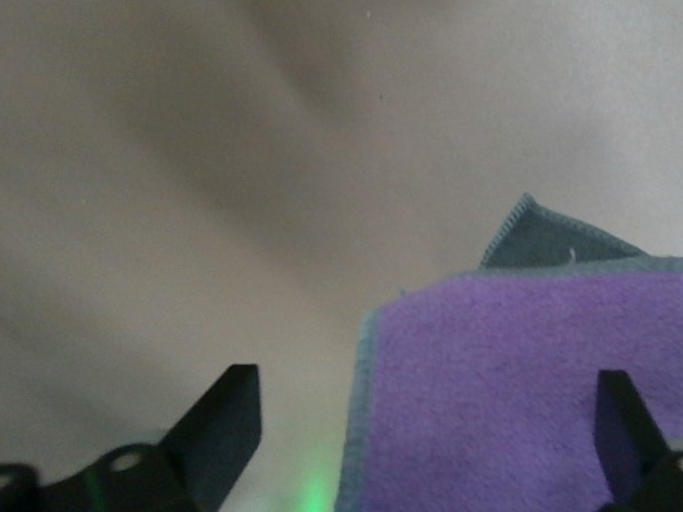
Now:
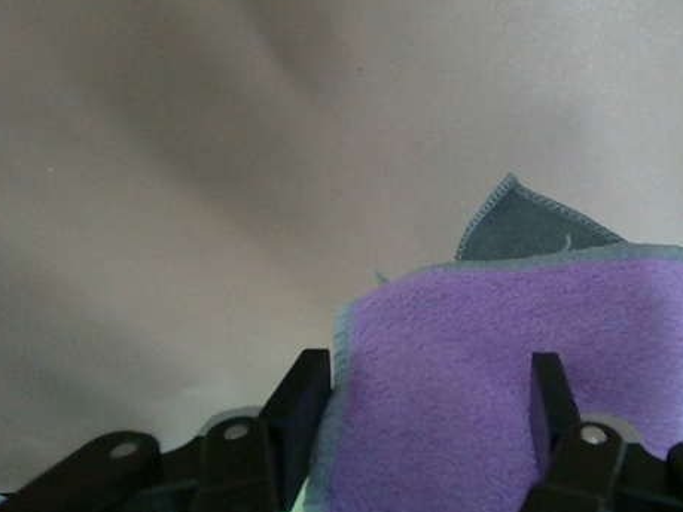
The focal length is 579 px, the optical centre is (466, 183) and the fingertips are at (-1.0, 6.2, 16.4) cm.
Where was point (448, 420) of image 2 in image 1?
[479, 438]
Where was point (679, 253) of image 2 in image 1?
out of view
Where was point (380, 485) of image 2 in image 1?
out of view
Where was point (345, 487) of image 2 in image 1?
out of view
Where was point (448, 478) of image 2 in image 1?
[481, 503]
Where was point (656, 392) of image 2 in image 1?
out of view
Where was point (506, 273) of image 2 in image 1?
[538, 281]
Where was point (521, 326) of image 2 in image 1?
[556, 335]
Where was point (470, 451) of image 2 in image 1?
[504, 471]
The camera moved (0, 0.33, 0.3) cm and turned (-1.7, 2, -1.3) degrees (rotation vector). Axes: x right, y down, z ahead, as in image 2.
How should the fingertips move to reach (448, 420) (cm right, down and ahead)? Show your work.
Match in image 1: (479, 438)
Lens distortion: small
With the camera's turn undone = (479, 438) rotated by (1.7, -2, 1.3) degrees = (453, 418)
Disparity in x = 453 - 448 = 5 px, too small to triangulate
Depth by eye ~ 17.2 cm
Right of the camera = (x - centre x) * depth / focal length = (448 - 466) * 17.2 / 579 = -0.5 cm
Down from the camera = (y - centre y) * depth / focal length = (420 - 183) * 17.2 / 579 = 7.0 cm
Offset = (right, down, depth) - fingertips = (-0.5, 7.0, 17.2) - (-1.0, 6.2, 16.4) = (0.5, 0.8, 0.8) cm
Between the fingers? maybe
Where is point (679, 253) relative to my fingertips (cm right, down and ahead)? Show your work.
Match in image 1: out of view, so can't triangulate
Depth by eye ~ 21.3 cm
Right of the camera = (x - centre x) * depth / focal length = (679 - 466) * 21.3 / 579 = 7.8 cm
Down from the camera = (y - centre y) * depth / focal length = (253 - 183) * 21.3 / 579 = 2.6 cm
Offset = (right, down, depth) - fingertips = (7.8, 2.6, 21.3) - (-1.0, 6.2, 16.4) = (8.8, -3.6, 4.9) cm
Between the fingers? no
